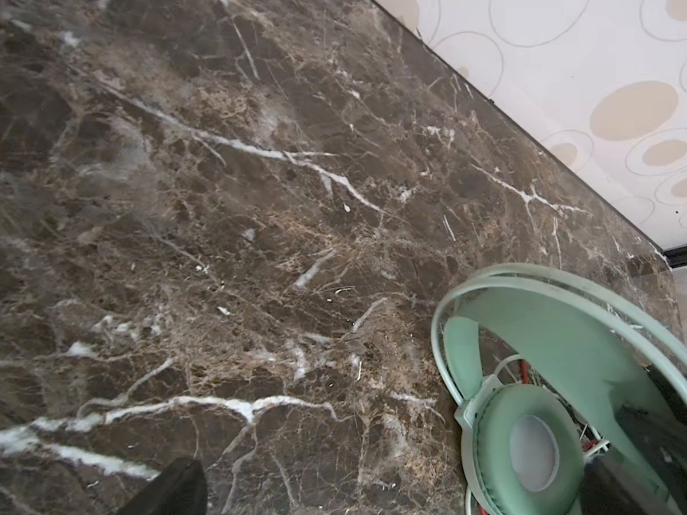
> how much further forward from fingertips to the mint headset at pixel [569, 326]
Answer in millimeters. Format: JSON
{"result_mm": 109}
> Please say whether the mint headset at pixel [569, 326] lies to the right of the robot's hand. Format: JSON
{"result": true}
